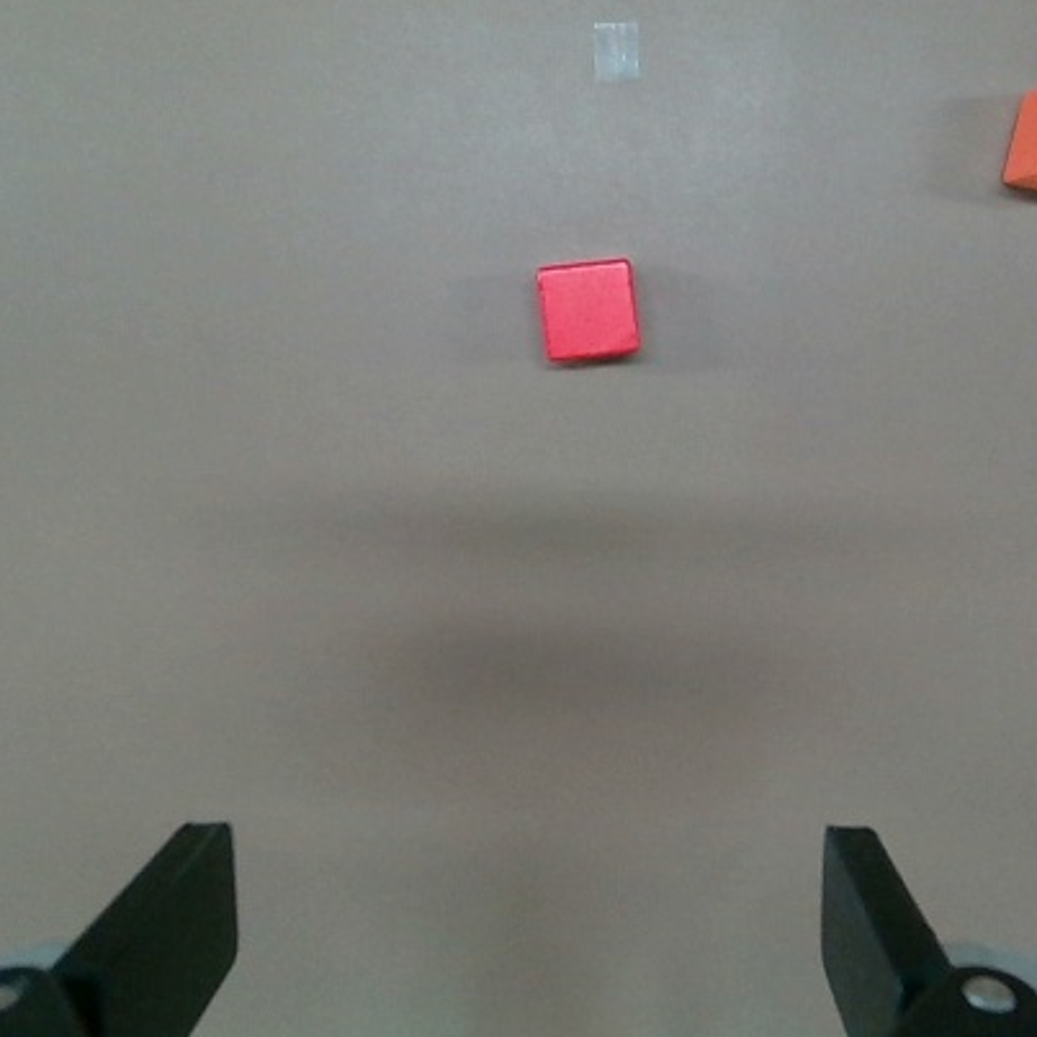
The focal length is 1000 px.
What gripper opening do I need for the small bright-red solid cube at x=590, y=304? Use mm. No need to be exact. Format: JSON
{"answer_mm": 49}

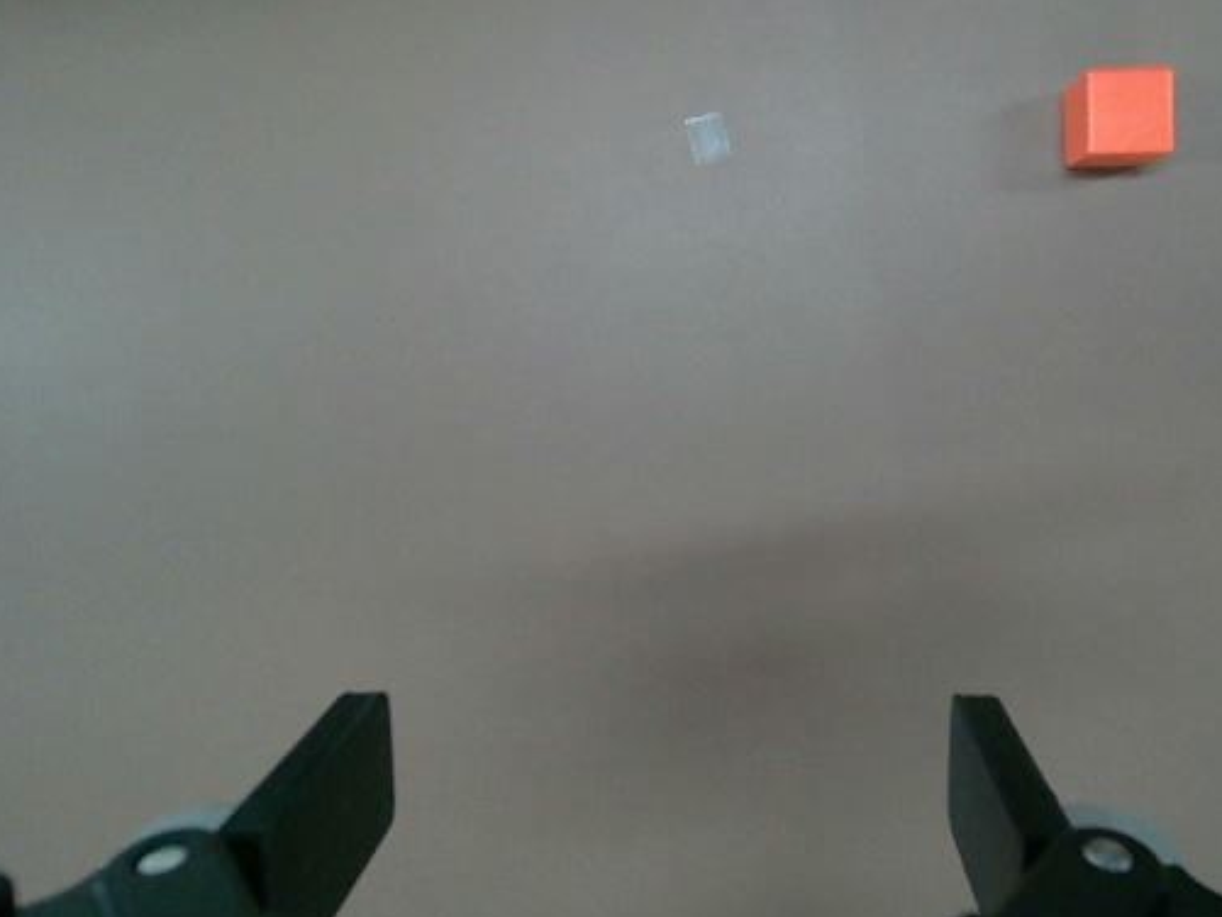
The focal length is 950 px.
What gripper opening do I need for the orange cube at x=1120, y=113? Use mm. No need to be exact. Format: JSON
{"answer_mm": 59}

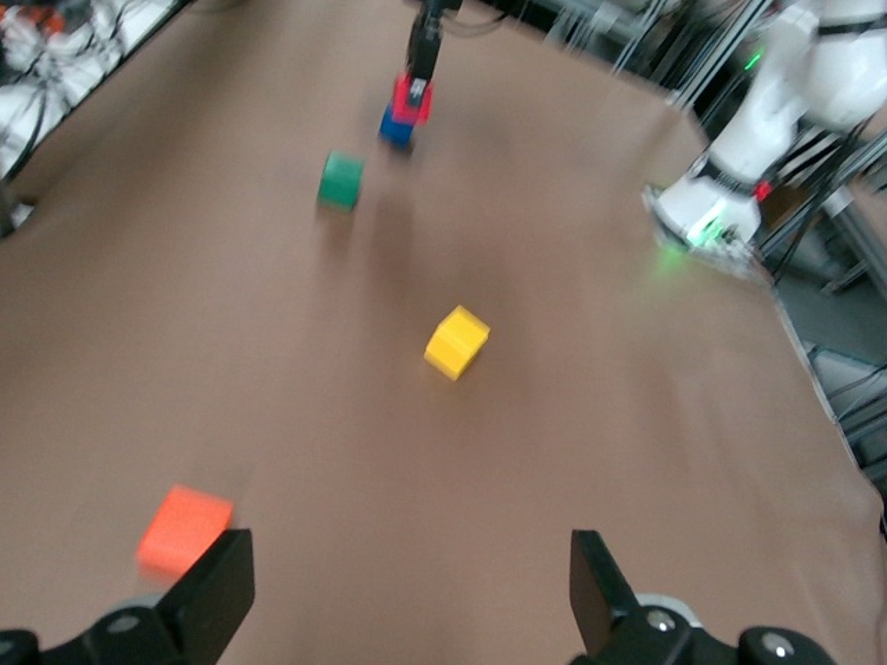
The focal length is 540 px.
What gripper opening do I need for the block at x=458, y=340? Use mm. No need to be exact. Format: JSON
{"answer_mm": 53}

